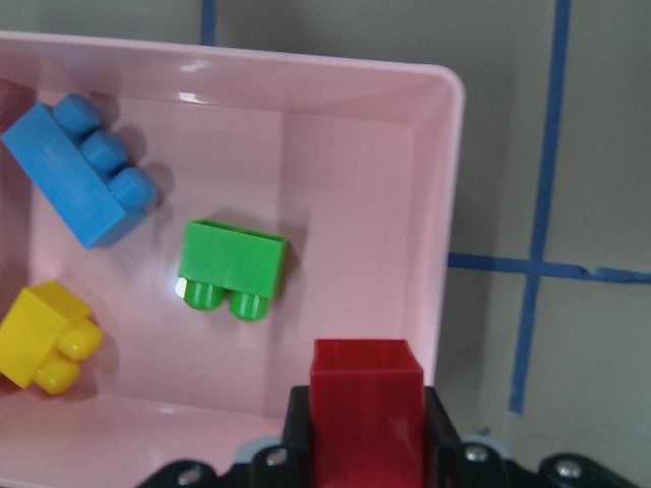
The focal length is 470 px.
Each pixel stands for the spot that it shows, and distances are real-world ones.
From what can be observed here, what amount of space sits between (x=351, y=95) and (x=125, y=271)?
0.685 feet

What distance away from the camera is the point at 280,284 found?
0.340 metres

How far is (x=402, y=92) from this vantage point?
0.841 ft

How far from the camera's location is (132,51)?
241 mm

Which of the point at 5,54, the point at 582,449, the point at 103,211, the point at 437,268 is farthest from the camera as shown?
the point at 582,449

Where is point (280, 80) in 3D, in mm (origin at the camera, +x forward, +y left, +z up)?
(261, 26, 90)

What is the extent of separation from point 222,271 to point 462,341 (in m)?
0.174

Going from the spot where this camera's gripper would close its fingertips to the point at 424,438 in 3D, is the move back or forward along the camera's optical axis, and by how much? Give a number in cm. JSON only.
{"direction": "back", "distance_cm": 3.1}

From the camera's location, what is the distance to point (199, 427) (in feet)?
1.080

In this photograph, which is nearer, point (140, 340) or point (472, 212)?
point (472, 212)

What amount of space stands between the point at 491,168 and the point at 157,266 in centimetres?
24.8

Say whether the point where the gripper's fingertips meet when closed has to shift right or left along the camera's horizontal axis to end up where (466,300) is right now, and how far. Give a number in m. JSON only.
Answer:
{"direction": "right", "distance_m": 0.086}

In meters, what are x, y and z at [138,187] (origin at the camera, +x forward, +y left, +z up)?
(0.314, 0.125, 0.037)

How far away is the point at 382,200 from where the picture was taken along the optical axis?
1.082 ft

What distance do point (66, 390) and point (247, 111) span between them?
0.251 metres

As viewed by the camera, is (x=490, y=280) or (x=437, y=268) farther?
(x=490, y=280)

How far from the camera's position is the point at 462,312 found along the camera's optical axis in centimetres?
33.4

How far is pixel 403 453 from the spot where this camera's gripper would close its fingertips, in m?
0.026

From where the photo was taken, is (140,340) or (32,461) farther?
(140,340)

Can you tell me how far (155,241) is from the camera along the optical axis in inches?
13.57

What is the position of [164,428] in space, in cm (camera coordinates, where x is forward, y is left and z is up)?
(32.4, 11.2, -12.7)

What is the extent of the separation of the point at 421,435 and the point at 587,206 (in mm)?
255

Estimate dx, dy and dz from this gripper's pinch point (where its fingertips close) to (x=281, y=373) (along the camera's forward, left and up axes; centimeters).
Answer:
(18.5, 4.6, -3.7)

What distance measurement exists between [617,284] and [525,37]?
0.589ft

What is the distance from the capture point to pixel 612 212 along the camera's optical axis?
1.051 ft

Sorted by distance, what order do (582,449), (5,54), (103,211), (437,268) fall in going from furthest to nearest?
(582,449) → (103,211) → (5,54) → (437,268)

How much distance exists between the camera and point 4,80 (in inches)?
12.80
